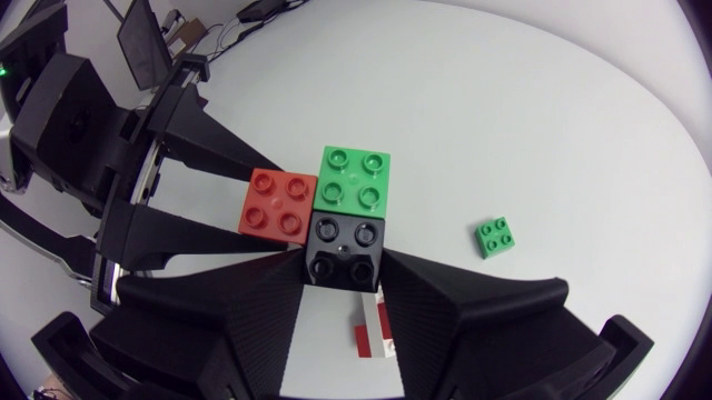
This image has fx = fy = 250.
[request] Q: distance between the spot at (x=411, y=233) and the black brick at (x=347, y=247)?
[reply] 171 millimeters
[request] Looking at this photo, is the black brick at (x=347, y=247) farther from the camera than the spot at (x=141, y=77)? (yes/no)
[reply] No
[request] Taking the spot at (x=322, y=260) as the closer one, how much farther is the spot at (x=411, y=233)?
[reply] 158 millimeters
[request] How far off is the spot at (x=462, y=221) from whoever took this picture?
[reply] 244 millimeters
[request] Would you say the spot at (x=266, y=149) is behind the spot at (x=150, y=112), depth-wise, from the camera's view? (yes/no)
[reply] Yes
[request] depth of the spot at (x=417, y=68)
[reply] 375 millimeters
